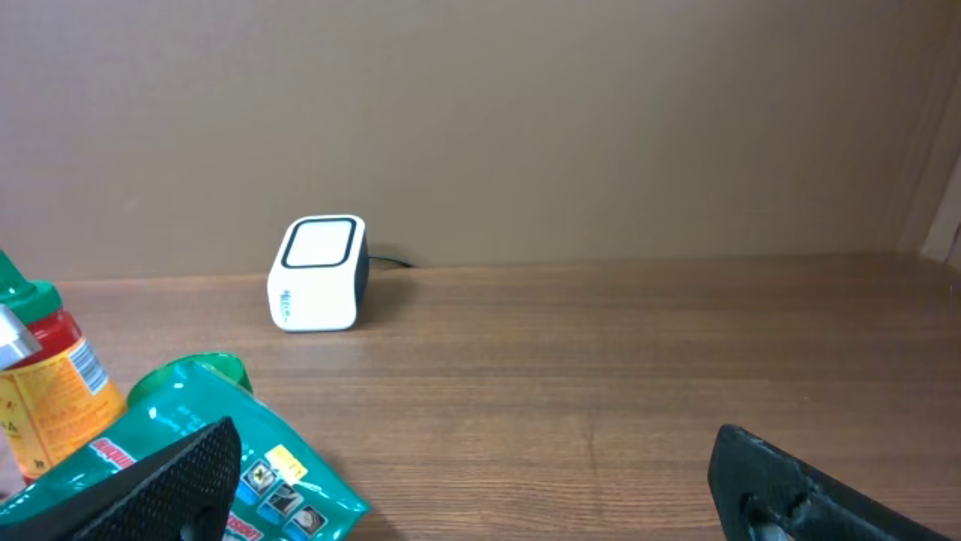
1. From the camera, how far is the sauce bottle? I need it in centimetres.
27 centimeters.
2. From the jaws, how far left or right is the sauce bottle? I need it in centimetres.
Left 23 centimeters.
